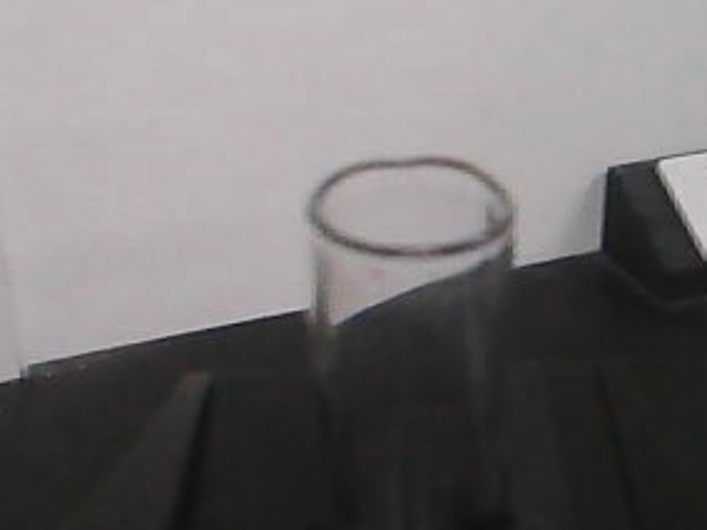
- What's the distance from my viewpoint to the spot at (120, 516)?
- Around 9.5 centimetres
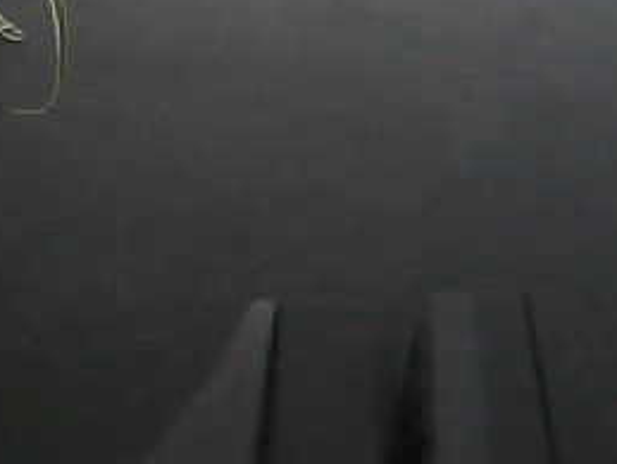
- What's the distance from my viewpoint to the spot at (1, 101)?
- Around 54.5 centimetres
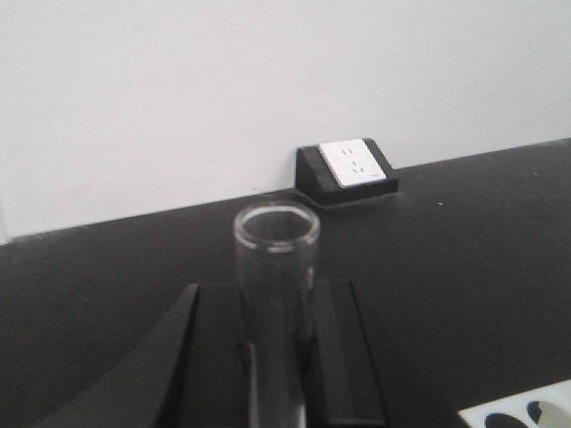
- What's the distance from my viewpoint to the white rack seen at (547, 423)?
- Around 26.0 centimetres
